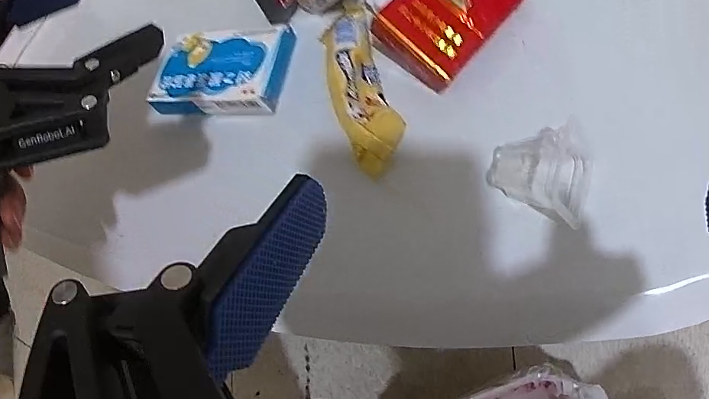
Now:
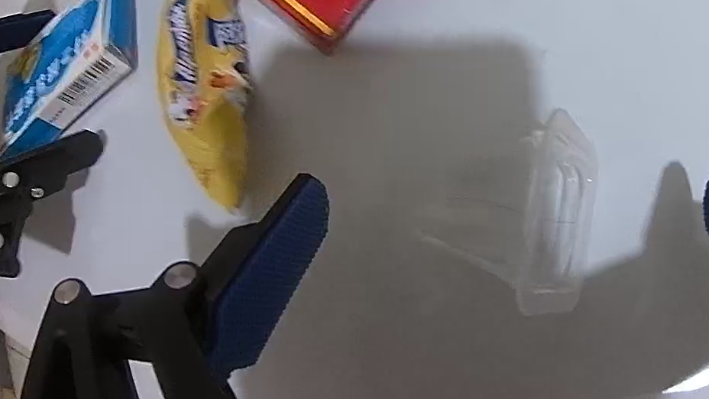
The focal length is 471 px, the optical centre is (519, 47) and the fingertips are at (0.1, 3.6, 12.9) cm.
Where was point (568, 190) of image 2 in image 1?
[577, 170]
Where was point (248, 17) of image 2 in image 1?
[379, 65]
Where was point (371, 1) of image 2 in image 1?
[466, 62]
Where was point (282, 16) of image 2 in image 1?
[410, 67]
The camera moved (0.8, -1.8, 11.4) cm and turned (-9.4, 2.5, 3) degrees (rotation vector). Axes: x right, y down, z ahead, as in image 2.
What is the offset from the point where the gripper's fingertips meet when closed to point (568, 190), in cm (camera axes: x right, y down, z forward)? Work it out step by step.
Match in image 1: (577, 170)
Lens distortion: small
Without the rotation = (577, 170) rotated by (9.4, -2.5, -3) degrees = (559, 87)
Disparity in y = 87 - 190 = -103 px
Pixels from centre = 87 - 47 = 40 px
Depth = (focal length · move down - pixels from centre · move ahead) / disparity = (471 · (-1.8) - 40 · 11.4) / (-103) = (-847.8 - 456) / (-103) = -1303.8 / (-103) = 12.7 cm
Right of the camera ≈ 1.4 cm
Down from the camera ≈ 4.0 cm
Offset = (right, down, depth) - fingertips = (1.4, 4.0, 12.7) - (0.1, 3.6, 12.9) = (1.3, 0.4, -0.2) cm
Between the fingers? yes
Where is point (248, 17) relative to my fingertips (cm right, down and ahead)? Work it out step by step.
Match in image 1: (379, 65)
Lens distortion: too large to triangulate
Estimated depth ≈ 16.1 cm
Right of the camera ≈ -10.5 cm
Down from the camera ≈ -1.2 cm
Offset = (right, down, depth) - fingertips = (-10.5, -1.2, 16.1) - (0.1, 3.6, 12.9) = (-10.6, -4.8, 3.2) cm
Between the fingers? no
